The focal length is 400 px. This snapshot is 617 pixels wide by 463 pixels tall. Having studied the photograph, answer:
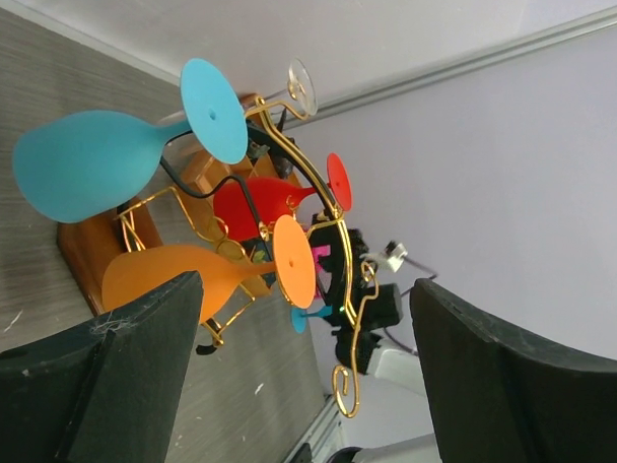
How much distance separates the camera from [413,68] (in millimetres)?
888

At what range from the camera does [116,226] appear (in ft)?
1.565

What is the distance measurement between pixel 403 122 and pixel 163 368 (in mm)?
929

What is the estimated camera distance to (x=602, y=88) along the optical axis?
80.4 cm

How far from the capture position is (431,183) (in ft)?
3.057

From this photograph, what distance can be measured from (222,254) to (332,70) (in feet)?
1.617

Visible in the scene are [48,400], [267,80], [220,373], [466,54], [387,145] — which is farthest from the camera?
[387,145]

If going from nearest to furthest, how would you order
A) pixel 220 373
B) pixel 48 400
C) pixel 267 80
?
pixel 48 400
pixel 220 373
pixel 267 80

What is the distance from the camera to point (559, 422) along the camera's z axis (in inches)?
2.39

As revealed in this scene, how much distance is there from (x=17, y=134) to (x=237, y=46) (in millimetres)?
365

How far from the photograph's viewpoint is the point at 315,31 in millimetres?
654

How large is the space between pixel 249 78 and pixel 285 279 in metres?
0.590

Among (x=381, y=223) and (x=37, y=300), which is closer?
(x=37, y=300)

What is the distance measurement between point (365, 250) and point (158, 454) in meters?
0.625

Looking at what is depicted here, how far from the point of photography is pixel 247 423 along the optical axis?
0.670 metres

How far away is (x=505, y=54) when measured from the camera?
85.2 centimetres

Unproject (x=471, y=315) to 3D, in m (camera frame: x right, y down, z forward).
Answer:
(0.042, 0.022, 0.101)

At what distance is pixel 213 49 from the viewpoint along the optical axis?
0.646m

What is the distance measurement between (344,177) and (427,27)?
0.399 metres

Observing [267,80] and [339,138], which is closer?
[267,80]

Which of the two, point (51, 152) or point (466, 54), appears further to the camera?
point (466, 54)

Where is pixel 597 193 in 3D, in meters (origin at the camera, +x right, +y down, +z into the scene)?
(0.601, -0.079, 0.814)

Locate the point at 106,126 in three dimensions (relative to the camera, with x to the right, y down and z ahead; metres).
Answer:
(-0.152, -0.079, 0.297)
